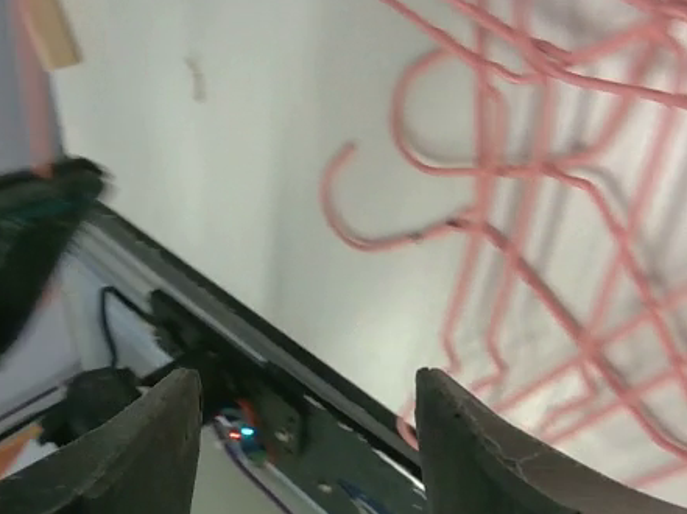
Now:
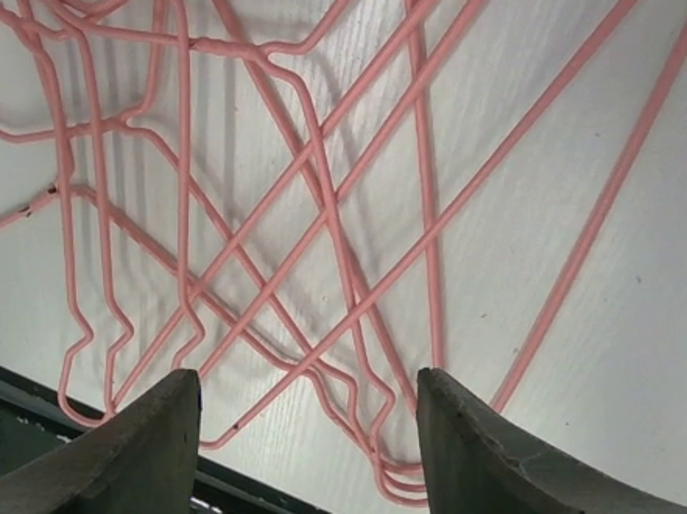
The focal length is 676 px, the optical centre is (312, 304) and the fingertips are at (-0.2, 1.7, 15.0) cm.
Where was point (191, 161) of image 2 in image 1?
[630, 219]
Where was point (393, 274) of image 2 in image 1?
out of view
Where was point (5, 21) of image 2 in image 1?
[463, 59]
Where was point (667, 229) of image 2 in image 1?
out of view
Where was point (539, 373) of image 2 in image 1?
out of view
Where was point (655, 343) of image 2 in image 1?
out of view
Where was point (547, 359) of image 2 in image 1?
out of view
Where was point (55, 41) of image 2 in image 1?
[514, 83]
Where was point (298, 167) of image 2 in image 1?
out of view
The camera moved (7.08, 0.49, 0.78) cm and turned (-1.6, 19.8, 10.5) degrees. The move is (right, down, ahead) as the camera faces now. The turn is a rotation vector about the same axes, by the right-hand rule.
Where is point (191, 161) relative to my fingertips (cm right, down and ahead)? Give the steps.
Match in image 1: (630, 219)
Lens distortion: small
Without the rotation = (630, 219) rotated by (1.6, -19.8, -10.5) degrees = (358, 176)
Disparity in x = 358 - 191 = 167 px
Pixels from centre = 358 - 312 = 46 px
Depth = (focal length · move right - pixels from centre · move ahead) / disparity = (676 · 7.08 - 46 · 0.78) / 167 = (4786.08 - 35.88) / 167 = 4750.2 / 167 = 28.4 cm
Right of the camera = (x - centre x) · depth / focal length = (191 - 312) · 28.4 / 676 = -5.1 cm
Down from the camera = (y - centre y) · depth / focal length = (161 - 304) · 28.4 / 676 = -6.0 cm
Offset = (right, down, depth) - fingertips = (-5.1, -6.0, 28.4) - (-0.2, 1.7, 15.0) = (-4.9, -7.7, 13.4) cm
Between the fingers? no
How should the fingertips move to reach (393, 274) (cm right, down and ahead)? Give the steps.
Match in image 1: out of view, so can't triangulate
Estimated depth ≈ 27.1 cm
Right of the camera = (x - centre x) · depth / focal length = (393 - 312) · 27.1 / 676 = 3.2 cm
Down from the camera = (y - centre y) · depth / focal length = (274 - 304) · 27.1 / 676 = -1.2 cm
Offset = (right, down, depth) - fingertips = (3.2, -1.2, 27.1) - (-0.2, 1.7, 15.0) = (3.4, -2.9, 12.1) cm
Between the fingers? no
